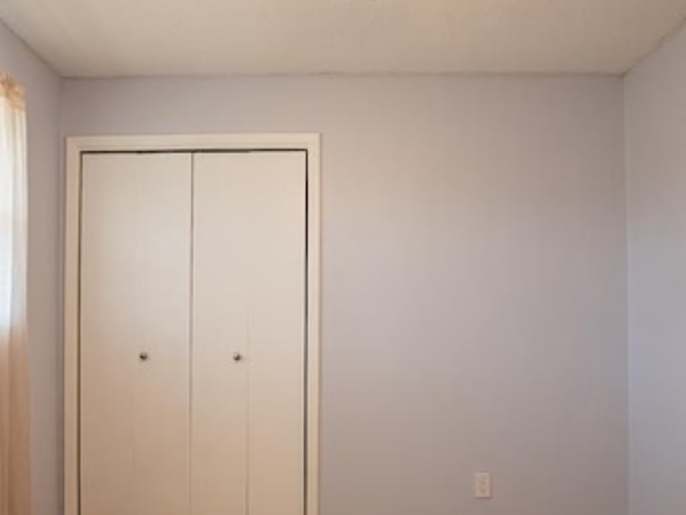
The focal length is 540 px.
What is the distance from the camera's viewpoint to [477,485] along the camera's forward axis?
9.09 ft

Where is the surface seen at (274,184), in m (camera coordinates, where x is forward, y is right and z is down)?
(2.93, -0.38, -0.38)

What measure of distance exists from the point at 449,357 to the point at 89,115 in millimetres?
2323

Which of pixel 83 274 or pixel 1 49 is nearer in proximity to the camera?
pixel 1 49

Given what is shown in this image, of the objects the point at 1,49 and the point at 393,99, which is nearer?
the point at 1,49

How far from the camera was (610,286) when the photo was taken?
9.71 ft

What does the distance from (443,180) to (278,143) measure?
0.90 meters

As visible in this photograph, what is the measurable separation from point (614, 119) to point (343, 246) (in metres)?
1.58

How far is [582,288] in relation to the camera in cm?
295

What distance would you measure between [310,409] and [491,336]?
3.37 feet

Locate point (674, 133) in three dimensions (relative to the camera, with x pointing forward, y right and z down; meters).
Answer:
(2.67, 1.49, -0.54)

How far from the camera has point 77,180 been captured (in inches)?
113

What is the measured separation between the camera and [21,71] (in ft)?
8.37

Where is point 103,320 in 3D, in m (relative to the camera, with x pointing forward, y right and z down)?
(2.79, -1.30, 0.35)

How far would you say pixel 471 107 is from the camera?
3039 millimetres

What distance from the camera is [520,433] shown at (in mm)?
2824

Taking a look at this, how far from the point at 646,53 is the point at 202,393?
9.19 feet

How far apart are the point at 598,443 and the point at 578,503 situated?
0.33m

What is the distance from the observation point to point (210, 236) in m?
2.87

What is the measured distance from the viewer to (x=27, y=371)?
7.22 ft
